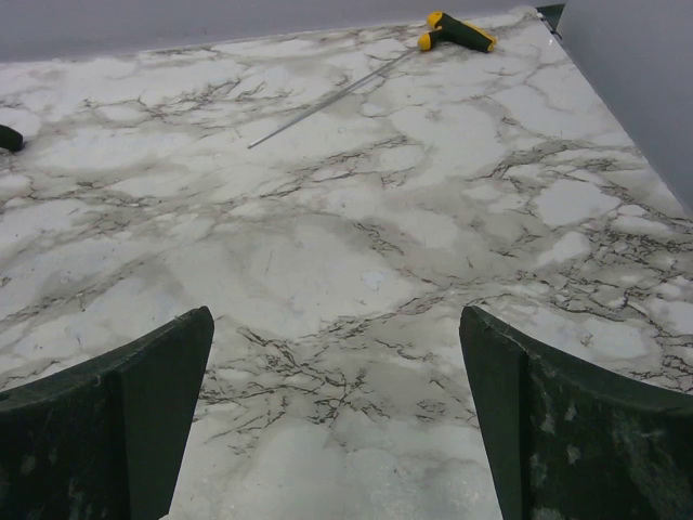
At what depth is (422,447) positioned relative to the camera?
20.6 cm

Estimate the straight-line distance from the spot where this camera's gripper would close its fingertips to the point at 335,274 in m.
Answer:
0.12

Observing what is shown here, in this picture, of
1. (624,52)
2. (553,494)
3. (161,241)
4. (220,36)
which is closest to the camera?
(553,494)

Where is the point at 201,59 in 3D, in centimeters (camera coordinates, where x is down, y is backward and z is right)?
(-20.9, -43.2, -15.2)

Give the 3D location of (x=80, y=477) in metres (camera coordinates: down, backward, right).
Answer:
(0.040, -0.078, -0.050)

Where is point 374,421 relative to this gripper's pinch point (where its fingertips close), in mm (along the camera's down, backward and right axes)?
(61, -65, 18)

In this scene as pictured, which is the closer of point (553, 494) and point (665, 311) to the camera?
point (553, 494)

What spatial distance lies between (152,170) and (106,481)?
0.30m

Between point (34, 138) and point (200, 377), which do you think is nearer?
point (200, 377)

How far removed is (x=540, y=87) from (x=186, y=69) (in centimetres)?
33.9

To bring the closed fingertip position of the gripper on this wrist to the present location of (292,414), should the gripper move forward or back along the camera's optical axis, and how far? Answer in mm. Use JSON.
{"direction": "forward", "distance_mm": 70}

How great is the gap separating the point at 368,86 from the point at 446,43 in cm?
10.4

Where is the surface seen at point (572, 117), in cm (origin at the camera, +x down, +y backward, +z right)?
(-12.0, -34.6, 18.3)

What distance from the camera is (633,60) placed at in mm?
354

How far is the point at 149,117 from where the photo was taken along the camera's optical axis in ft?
1.24

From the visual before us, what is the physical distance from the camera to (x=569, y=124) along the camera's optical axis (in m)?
0.34

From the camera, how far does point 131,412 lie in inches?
3.77

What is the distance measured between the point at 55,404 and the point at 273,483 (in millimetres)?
152

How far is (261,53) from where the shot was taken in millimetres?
431

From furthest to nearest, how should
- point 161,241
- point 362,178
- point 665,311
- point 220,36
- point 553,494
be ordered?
1. point 220,36
2. point 362,178
3. point 161,241
4. point 665,311
5. point 553,494

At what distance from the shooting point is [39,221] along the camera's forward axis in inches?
12.18

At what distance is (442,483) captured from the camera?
0.20 m

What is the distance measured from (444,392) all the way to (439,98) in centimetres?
26.1

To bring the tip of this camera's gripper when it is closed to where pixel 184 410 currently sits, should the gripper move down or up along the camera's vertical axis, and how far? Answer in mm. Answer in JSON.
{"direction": "down", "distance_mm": 24}

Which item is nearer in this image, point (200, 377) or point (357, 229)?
point (200, 377)

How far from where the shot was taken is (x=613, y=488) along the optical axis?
6.4 centimetres

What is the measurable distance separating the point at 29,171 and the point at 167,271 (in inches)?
6.97
